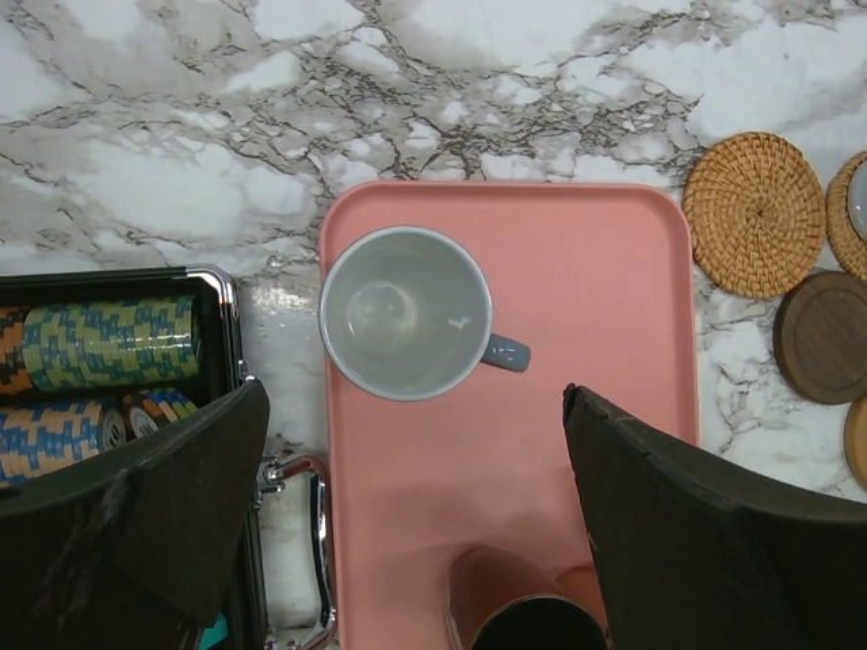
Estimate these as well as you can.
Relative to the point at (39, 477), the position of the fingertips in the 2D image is higher.
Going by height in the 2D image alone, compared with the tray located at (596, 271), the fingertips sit lower.
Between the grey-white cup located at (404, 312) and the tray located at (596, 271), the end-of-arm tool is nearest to the grey-white cup.
